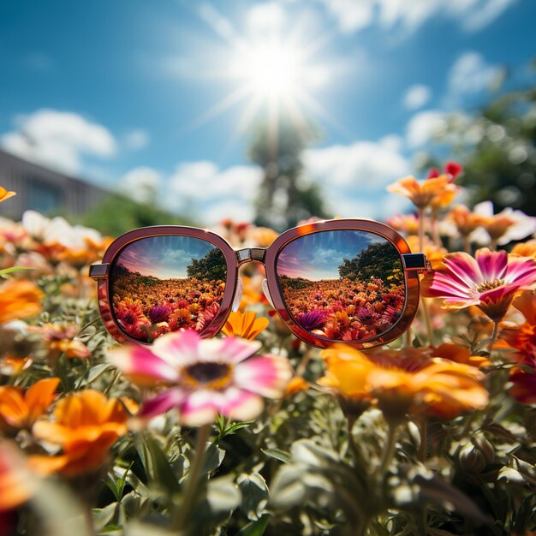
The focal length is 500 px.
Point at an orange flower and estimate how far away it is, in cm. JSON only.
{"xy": [404, 381], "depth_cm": 13.9}
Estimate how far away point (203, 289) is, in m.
0.246
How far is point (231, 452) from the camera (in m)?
0.234
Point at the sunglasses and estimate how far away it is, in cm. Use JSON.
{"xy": [295, 281], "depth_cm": 25.3}
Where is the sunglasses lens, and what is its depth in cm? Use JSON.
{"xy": [342, 284], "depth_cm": 24.3}
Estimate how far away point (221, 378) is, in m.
0.150
